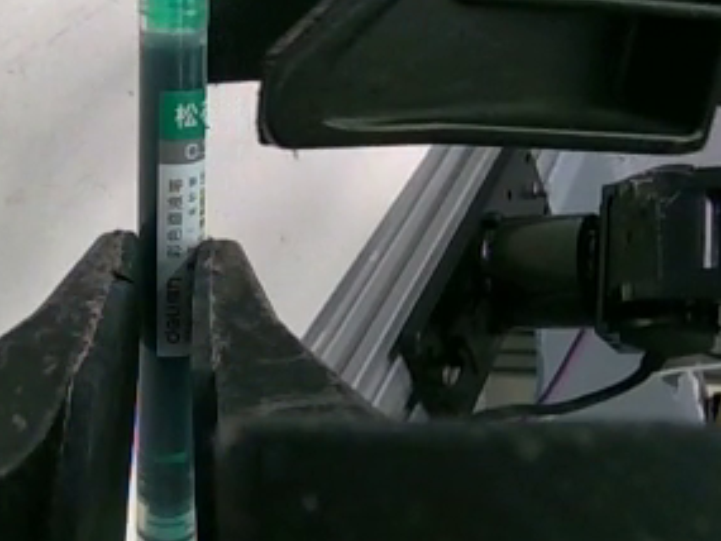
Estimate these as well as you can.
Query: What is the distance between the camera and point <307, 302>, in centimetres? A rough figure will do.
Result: Around 43 cm.
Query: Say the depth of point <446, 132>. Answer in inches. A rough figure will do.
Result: Close to 6 in.
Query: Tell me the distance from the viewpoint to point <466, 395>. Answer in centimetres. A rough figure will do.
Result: Close to 54 cm.
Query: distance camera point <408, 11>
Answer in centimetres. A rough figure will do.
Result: 14 cm or so.
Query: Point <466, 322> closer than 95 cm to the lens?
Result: Yep
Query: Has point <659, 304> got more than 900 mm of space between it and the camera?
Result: Nope
